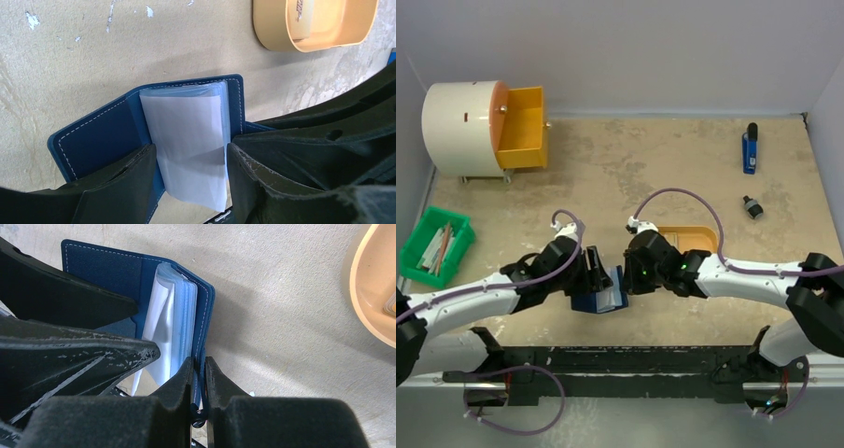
Operator: left or right to line up w/ the small navy-blue folding card holder at pixel <100, 140>?
A. right B. left
Robot: B
Operator: Must the jaws be moved left so they line up with the shallow orange oval plastic tray at pixel <275, 43>?
A. No B. Yes
Robot: A
Operator: For the pale tan credit cards at pixel <301, 19>, what's the left/right correction for the gripper?
A. left 12.0 centimeters B. right 12.0 centimeters
Robot: B
Operator: Depth estimate for the shallow orange oval plastic tray at pixel <275, 43>, please.
A. 19.4 centimeters B. 27.4 centimeters
Robot: A
Operator: what's the forward distance to the pale tan credit cards at pixel <301, 19> from the fingertips along the tool axis
A. 22.7 centimeters B. 9.5 centimeters C. 14.7 centimeters
Robot: C
